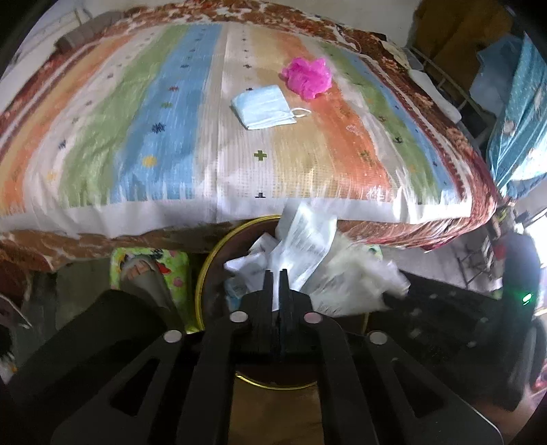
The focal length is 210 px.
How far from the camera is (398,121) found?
45.6 centimetres

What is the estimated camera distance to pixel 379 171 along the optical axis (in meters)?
0.332

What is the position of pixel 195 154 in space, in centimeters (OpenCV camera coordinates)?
(-10.3, -9.1, 24.1)

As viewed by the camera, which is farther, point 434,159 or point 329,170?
point 434,159

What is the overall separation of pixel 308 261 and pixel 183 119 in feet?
0.882

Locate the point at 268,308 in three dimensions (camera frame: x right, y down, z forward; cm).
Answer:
(-0.4, 3.6, 8.8)

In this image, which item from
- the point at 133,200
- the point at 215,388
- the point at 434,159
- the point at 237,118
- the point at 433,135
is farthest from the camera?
the point at 433,135

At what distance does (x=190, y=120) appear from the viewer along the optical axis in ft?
0.862

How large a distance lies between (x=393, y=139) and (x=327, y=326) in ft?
1.557

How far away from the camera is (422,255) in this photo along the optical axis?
1.056m

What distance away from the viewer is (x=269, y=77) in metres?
0.372

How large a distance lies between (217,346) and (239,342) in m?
0.010

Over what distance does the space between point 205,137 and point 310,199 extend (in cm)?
17.1

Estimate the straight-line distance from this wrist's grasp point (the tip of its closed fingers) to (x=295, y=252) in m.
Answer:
0.027

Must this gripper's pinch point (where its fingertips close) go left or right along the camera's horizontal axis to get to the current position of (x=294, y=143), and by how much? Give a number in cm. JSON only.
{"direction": "right", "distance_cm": 2.6}

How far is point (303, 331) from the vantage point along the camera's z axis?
2.92 inches

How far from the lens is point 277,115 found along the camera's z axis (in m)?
0.288

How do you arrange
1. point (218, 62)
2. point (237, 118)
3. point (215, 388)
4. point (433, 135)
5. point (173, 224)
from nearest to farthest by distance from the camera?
point (215, 388) < point (173, 224) < point (237, 118) < point (218, 62) < point (433, 135)

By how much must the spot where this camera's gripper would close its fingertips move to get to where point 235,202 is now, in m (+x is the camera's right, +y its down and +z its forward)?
(-0.052, -0.065, 0.133)

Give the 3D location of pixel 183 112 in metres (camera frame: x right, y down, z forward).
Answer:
(-0.145, -0.177, 0.267)

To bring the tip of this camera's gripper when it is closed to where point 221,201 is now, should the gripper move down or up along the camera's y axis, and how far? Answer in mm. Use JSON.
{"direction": "up", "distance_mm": 66}

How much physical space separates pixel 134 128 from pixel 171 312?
0.372m

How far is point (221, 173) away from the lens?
246mm

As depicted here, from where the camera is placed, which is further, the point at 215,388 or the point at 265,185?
the point at 265,185

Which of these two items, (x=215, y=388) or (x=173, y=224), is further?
(x=173, y=224)

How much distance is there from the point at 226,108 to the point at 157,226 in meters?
0.208

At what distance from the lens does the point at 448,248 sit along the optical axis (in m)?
1.182
